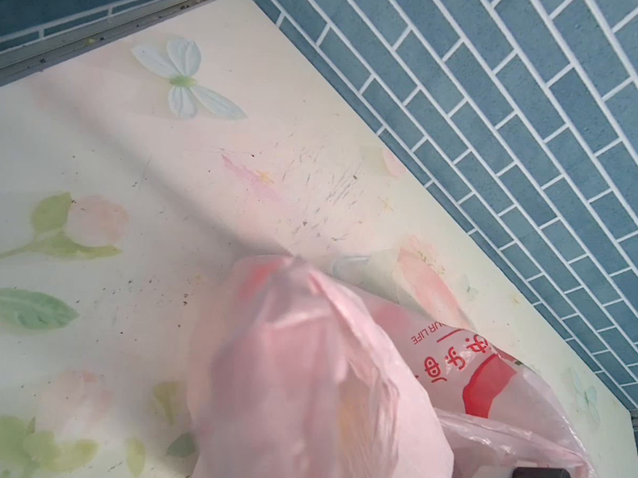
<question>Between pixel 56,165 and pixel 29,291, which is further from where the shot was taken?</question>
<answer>Pixel 56,165.</answer>
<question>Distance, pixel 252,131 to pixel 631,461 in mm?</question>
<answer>943 millimetres.</answer>
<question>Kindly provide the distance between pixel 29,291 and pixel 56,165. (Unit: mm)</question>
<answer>103 millimetres.</answer>
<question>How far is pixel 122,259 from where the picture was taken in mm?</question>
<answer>309 millimetres.</answer>
